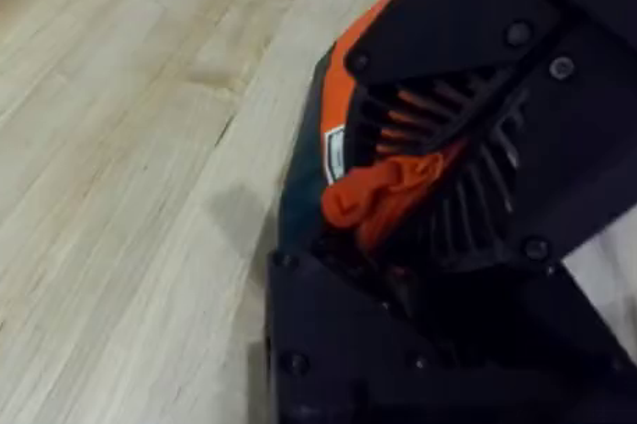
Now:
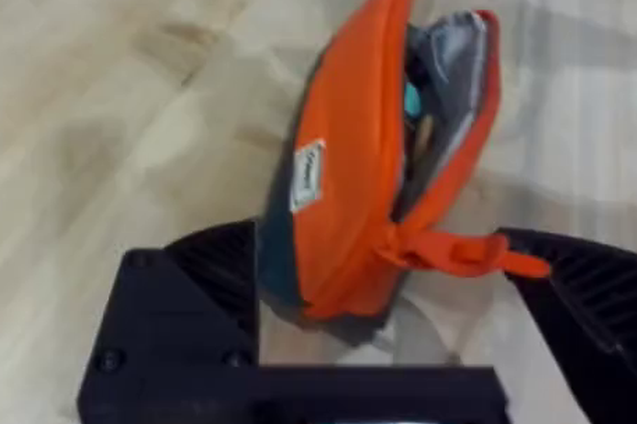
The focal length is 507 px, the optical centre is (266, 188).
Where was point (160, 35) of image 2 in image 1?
[192, 89]
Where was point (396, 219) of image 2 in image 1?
moved
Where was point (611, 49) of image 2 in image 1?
out of view
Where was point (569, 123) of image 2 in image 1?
out of view
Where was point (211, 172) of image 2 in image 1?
[256, 226]
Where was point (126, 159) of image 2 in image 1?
[173, 226]
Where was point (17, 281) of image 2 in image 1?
[87, 366]
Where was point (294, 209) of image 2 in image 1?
moved
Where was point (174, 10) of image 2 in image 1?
[202, 59]
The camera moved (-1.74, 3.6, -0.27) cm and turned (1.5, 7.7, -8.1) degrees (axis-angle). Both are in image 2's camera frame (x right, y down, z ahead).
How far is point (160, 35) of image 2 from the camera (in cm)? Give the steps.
In image 1: (192, 89)
Lens distortion: small
With the camera's turn undone = (192, 89) rotated by (-1.5, -7.7, 8.1) degrees = (136, 86)
Parallax in y = 86 - 35 = 51 px
Pixels from centre = 86 - 188 = -102 px
Depth = (focal length * move down - pixels from centre * move ahead) / parallax = (507 * 3.6 - (-102) * (-0.27)) / 51 = (1825.2 - 27.54) / 51 = 1797.66 / 51 = 35.2 cm
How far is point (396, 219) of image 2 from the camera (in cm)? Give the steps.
In image 1: it moved, so can't triangulate
Estimated depth ≈ 20.8 cm
